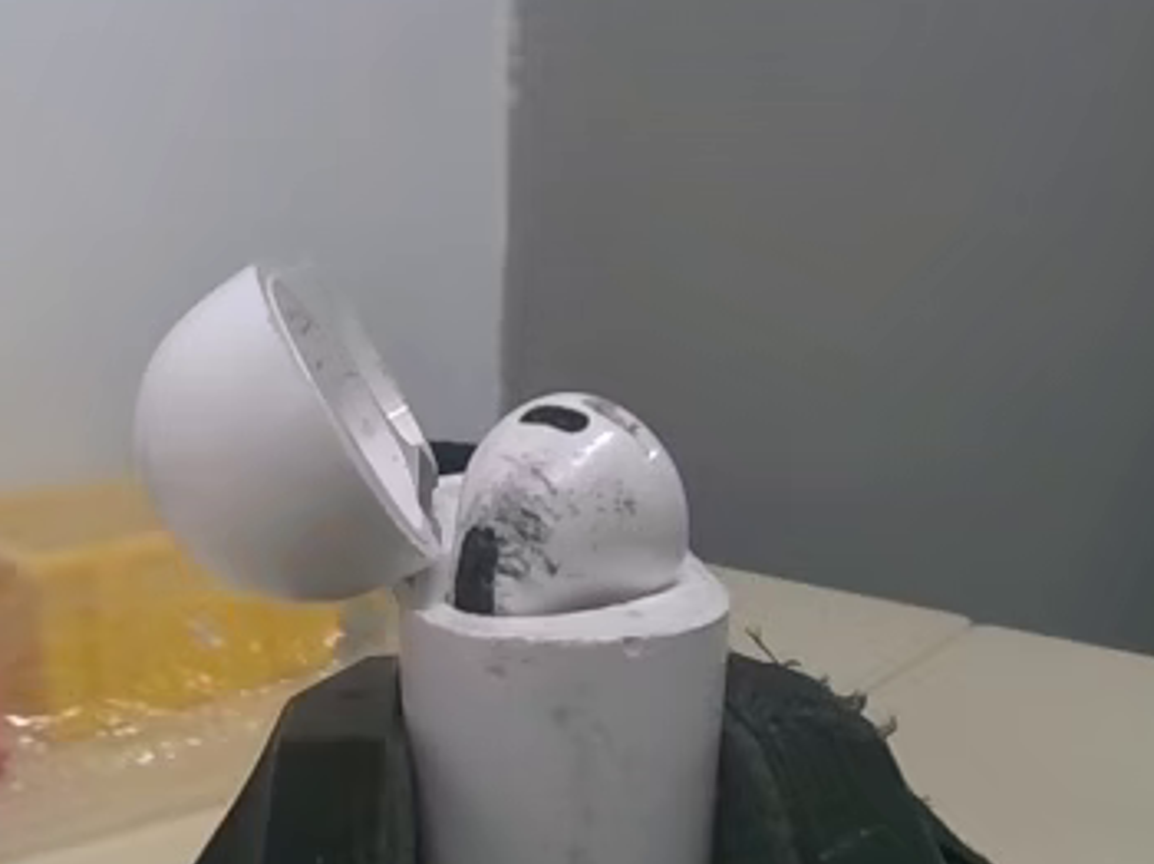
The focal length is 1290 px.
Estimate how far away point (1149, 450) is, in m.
0.826
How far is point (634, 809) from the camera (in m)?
0.075
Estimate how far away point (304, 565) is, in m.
0.076
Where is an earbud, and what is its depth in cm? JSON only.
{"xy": [575, 502], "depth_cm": 7.4}
